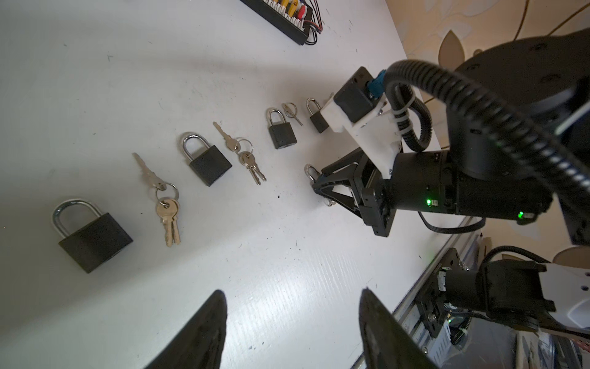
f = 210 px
Q1. If the black padlock at (283, 137) were stacked directly on top of the dark padlock at (99, 240), which way would the black padlock at (283, 137) have to shift sideways in the image: left or right?
A1. left

Q2. Using the usual image convention with the origin at the top-left corner, which has a smaller row index: the dark padlock at (99, 240) or the black padlock at (283, 137)?
A2. the black padlock

Q3. Sorting items by how far they are from the camera, closest first, does the dark padlock at (99, 240) come after the black padlock at (283, 137)?
A3. no

Q4. A rangefinder aimed at the dark padlock at (99, 240) accidentally measured the black padlock at (283, 137) instead. Is the resulting reading for the dark padlock at (99, 240) too high or too low?
A4. too high

Q5. Rejecting the object shown higher in the frame, which of the dark padlock at (99, 240) or the black padlock at (283, 137) would be chosen?
A5. the dark padlock

Q6. Which side edge of the image does the dark padlock at (99, 240) fail to be nearer to than the black padlock at (283, 137), right or left?
A6. right

